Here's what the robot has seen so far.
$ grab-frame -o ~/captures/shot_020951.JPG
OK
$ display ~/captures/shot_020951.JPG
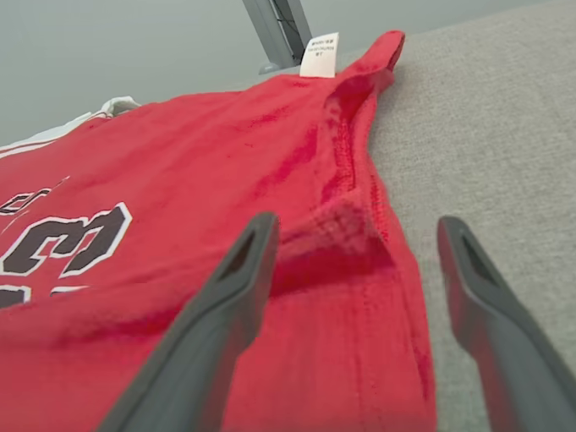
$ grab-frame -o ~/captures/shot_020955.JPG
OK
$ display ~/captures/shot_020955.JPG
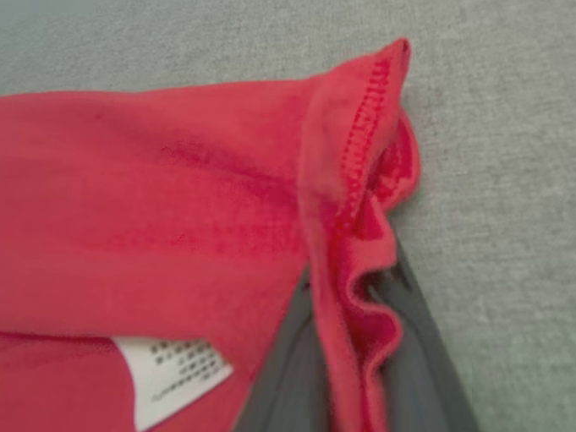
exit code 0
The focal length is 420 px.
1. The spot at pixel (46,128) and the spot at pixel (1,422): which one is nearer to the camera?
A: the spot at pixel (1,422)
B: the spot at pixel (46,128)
A
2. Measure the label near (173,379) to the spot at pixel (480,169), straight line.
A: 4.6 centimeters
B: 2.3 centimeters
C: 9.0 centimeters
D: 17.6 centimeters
C
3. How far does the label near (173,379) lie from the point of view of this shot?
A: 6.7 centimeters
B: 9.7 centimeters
B
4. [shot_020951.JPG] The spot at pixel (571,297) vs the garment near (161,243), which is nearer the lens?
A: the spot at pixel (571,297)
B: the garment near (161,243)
A
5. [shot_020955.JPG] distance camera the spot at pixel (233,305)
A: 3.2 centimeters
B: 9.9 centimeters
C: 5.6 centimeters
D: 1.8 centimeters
B
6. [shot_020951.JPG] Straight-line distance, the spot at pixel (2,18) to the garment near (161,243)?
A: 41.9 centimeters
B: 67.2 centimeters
B
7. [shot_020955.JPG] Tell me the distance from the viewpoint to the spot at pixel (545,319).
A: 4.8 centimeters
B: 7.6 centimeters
B
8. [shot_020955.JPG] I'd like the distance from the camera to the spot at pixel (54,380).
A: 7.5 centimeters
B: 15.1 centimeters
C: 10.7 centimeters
C
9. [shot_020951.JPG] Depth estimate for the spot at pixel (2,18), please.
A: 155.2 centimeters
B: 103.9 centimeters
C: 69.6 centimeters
C
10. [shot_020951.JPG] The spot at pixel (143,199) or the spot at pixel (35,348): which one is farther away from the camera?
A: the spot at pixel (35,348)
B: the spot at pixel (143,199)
B
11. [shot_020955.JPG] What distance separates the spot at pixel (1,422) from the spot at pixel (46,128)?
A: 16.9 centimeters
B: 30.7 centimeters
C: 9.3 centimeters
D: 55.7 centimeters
C
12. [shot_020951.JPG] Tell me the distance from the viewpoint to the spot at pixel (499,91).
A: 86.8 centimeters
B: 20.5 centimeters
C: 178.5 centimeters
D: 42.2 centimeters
B
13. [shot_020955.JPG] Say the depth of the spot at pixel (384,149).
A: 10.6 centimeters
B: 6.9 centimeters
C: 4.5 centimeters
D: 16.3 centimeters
A
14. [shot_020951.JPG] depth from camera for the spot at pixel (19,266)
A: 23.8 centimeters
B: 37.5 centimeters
A
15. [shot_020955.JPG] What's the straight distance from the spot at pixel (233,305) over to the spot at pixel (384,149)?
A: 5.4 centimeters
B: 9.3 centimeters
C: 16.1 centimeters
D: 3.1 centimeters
A
